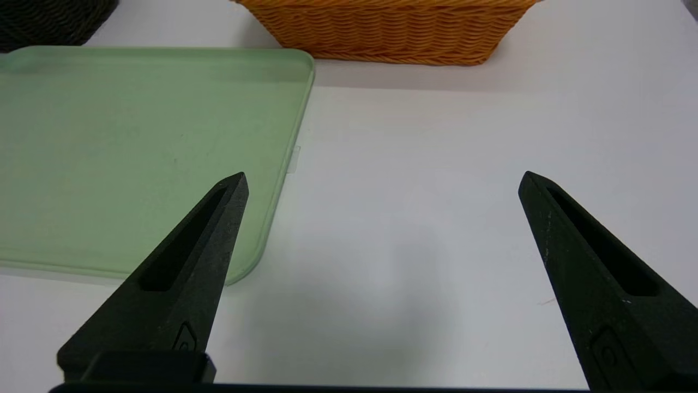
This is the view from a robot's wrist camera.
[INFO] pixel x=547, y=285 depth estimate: 23.1 cm
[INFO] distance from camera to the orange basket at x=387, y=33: 33.9 cm
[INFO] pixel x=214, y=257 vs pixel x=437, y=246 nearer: Pixel x=214, y=257
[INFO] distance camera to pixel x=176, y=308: 7.2 cm
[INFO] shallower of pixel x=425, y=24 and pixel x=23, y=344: Pixel x=23, y=344
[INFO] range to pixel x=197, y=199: 28.7 cm
